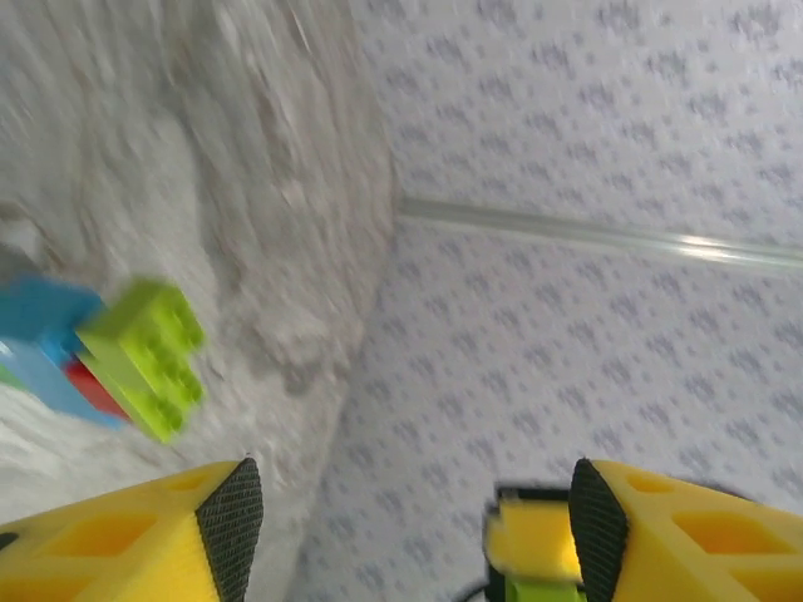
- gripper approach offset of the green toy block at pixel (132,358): 2.8 inches
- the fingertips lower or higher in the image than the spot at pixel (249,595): higher
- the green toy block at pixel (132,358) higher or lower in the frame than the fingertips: higher
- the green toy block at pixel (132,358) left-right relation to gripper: left
